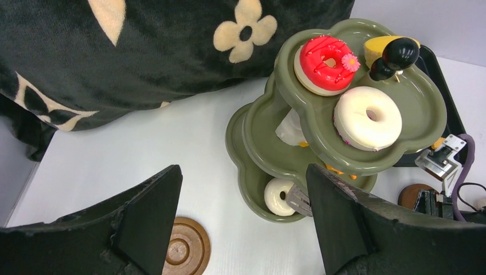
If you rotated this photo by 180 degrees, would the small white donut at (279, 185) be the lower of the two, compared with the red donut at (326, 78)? No.
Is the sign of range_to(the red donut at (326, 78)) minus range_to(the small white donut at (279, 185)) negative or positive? Negative.
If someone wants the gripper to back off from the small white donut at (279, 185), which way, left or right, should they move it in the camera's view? Left.
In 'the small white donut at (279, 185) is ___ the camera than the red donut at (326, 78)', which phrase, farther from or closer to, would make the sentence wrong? Closer to.
